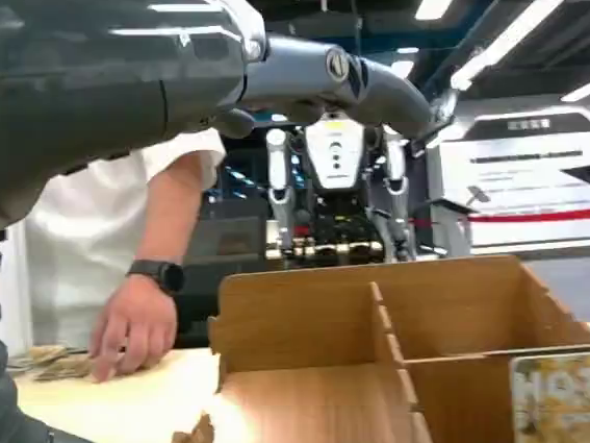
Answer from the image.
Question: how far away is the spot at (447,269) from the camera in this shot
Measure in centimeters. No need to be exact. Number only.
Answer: 27

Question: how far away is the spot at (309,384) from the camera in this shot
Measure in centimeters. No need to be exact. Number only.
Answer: 26

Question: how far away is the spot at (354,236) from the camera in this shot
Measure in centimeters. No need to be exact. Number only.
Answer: 234

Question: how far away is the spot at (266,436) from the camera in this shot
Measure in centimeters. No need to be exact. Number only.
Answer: 23

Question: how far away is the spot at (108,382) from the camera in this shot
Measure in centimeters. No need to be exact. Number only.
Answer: 53

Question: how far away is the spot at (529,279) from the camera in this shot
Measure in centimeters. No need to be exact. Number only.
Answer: 27

